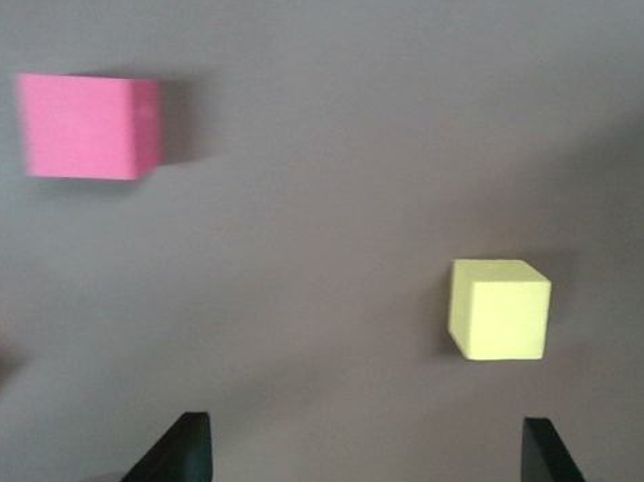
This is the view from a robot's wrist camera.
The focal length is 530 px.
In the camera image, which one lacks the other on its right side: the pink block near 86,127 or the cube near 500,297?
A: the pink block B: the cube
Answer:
B
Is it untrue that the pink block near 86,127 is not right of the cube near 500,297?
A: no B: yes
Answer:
A
